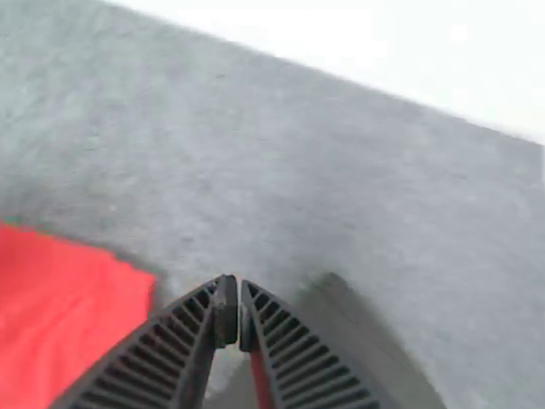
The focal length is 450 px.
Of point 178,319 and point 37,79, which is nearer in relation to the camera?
point 178,319

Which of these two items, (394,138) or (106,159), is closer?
(106,159)

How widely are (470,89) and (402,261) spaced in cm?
19.1

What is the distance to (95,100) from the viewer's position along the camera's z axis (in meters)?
0.362

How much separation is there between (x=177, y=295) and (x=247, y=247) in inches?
2.68

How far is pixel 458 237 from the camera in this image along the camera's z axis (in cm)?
44.4

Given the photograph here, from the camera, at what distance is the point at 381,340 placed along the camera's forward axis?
356 mm

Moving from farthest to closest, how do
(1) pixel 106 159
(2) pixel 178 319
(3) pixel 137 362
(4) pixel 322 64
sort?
(4) pixel 322 64 > (1) pixel 106 159 > (2) pixel 178 319 > (3) pixel 137 362

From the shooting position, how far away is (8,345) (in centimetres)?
29.1

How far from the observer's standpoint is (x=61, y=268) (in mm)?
316

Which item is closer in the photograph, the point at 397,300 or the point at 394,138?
the point at 397,300

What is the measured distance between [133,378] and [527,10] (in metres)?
0.412

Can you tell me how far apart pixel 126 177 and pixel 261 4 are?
186 mm

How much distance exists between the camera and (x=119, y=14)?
0.393m

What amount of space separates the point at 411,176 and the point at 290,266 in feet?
0.538

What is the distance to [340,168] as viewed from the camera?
42.3 centimetres

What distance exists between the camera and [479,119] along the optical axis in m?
0.500

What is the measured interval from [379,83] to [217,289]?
388 mm

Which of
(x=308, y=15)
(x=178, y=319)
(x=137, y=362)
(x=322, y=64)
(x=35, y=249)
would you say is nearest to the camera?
(x=137, y=362)

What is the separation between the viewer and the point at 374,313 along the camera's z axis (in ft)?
1.273

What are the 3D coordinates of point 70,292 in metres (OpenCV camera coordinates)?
(-0.141, 0.062, 0.313)

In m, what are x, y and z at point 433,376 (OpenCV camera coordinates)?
(0.140, 0.149, 0.389)

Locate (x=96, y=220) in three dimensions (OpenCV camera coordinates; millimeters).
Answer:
(-131, 12, 334)
